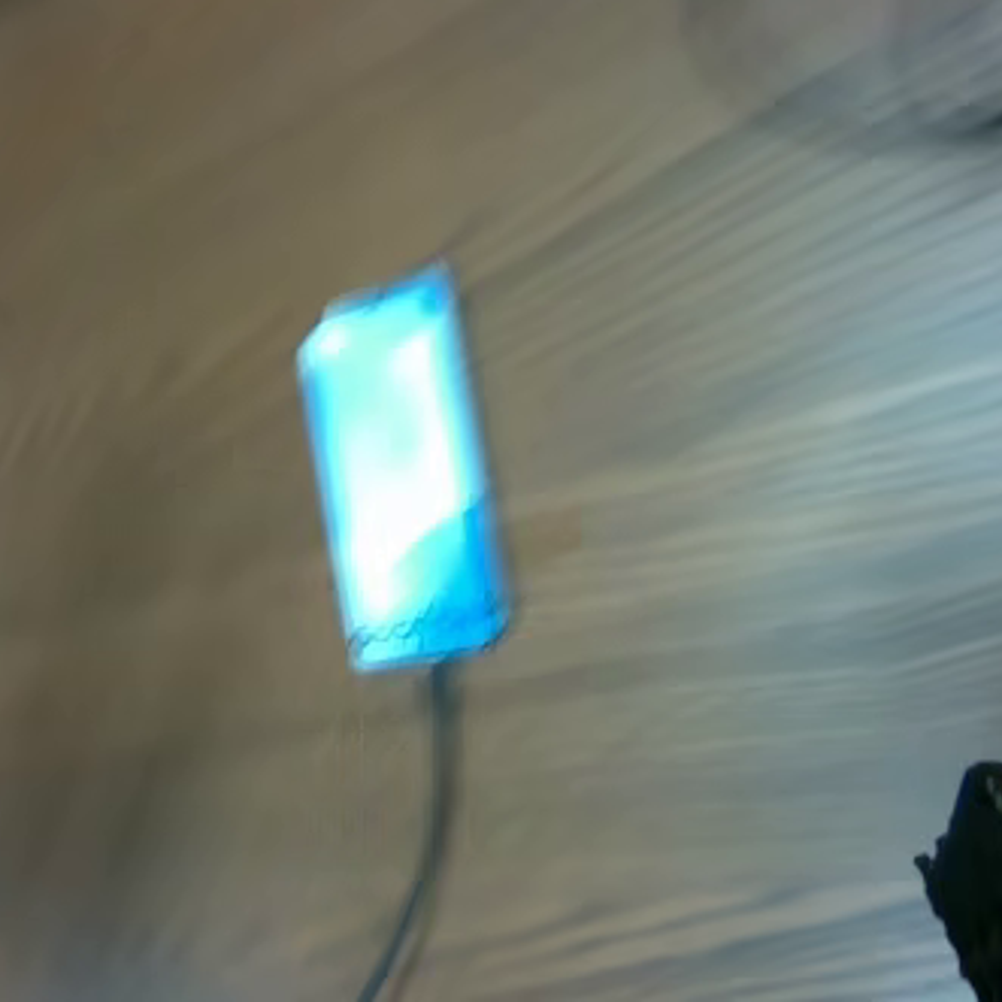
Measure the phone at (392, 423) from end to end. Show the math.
Real span ~ 16.7 cm
Endpoints: (370, 291), (434, 661)
Span in the image = sqrt((434 - 370)**2 + (661 - 291)**2) = 375 px
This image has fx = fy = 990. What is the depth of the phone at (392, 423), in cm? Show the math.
Depth = focal length * real span / span in the image = 990 * 16.7 / 375 = 44.1 cm
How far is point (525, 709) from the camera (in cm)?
40.3
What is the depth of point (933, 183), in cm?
33.5
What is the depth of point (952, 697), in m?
0.326
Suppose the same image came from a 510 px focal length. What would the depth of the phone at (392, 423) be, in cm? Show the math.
Depth = focal length * real span / span in the image = 510 * 16.7 / 375 = 22.7 cm
